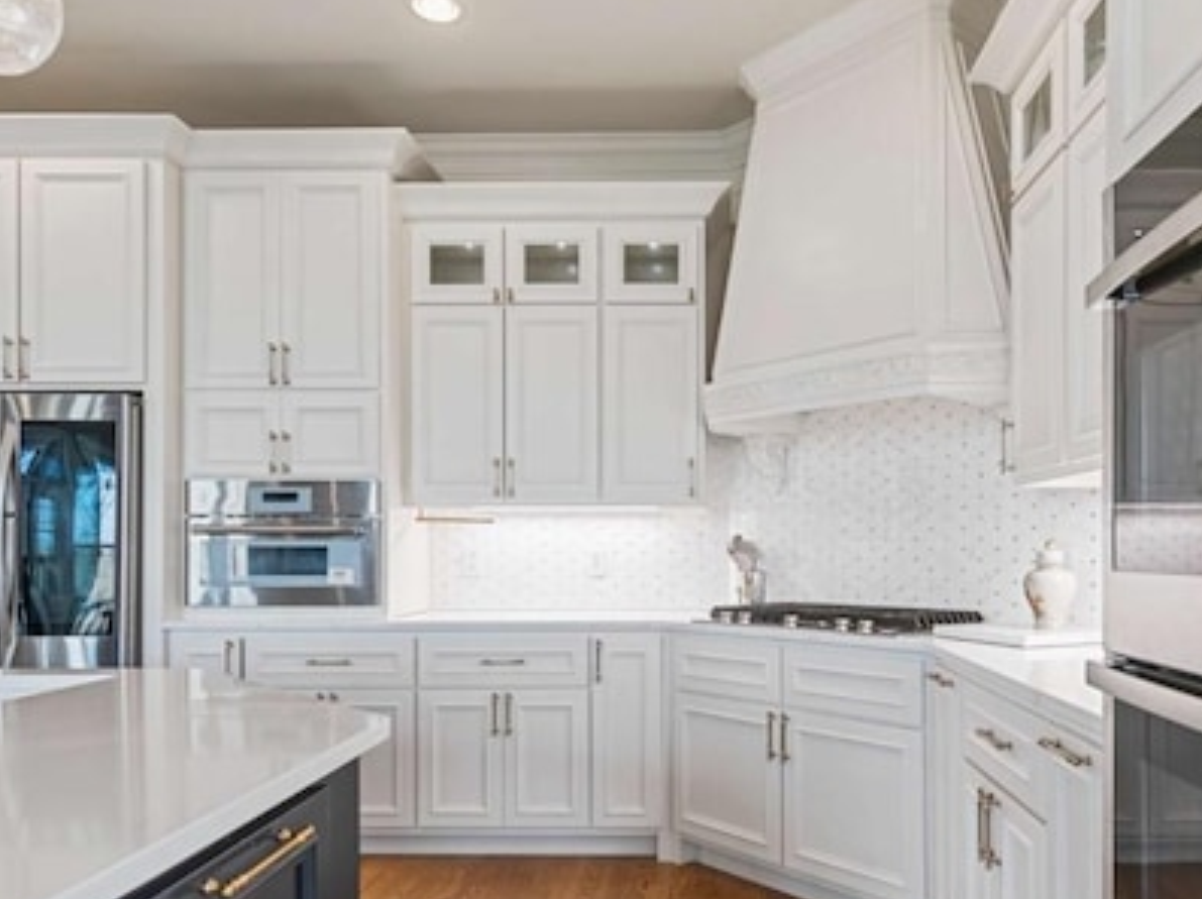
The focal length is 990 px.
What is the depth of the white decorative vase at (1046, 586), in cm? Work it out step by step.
Edges: (1038, 549), (1064, 628)
True size ≈ 22.6 cm
Size in pixels = sqrt((1064 - 1038)^2 + (628 - 549)^2) = 83 px
Depth = focal length * true size / size in pixels = 990 * 22.6 / 83 = 269.6 cm
